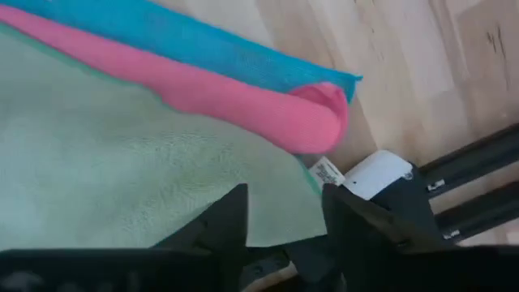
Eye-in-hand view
You point straight at the towel located at (135, 23) after moving 9.9 cm left and 7.4 cm up.
Measured left/right from the fingertips, the cloth located at (300, 120) sits 1.8 cm right.
In the pointing direction, the distance still to close between the jaws and the towel located at (135, 23) is 10.8 cm.
Along the tool axis, the cloth located at (300, 120) sits beyond the tool tip by 8.7 cm.
Along the tool axis, the white tag located at (325, 173) sits beyond the tool tip by 8.5 cm.
The white tag located at (325, 173) lies to the gripper's right.
From the hand camera's perspective, the cloth located at (300, 120) is offset from the gripper centerline by 0.8 cm up.
